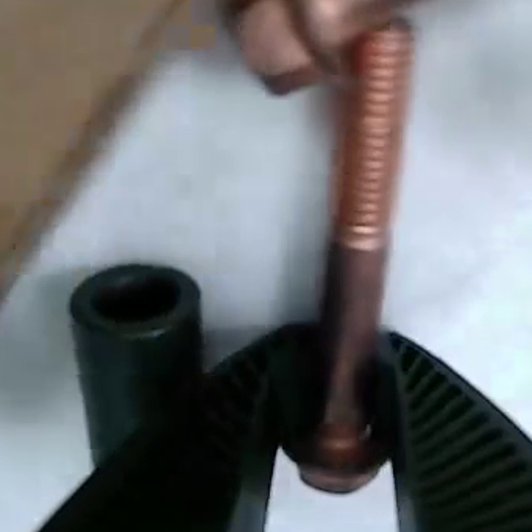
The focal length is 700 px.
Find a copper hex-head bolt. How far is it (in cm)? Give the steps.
Location: (342, 461)
Opposite edges: (339, 492), (388, 25)
Span in the image = √((388 − 339)² + (492 − 25)²) = 470 px
Actual span ≈ 8.1 cm
Depth = focal length × actual span / span in the image = 700 × 8.1 / 470 = 12.1 cm
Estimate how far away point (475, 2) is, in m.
0.106
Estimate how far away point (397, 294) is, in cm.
13.2
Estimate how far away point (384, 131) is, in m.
0.109
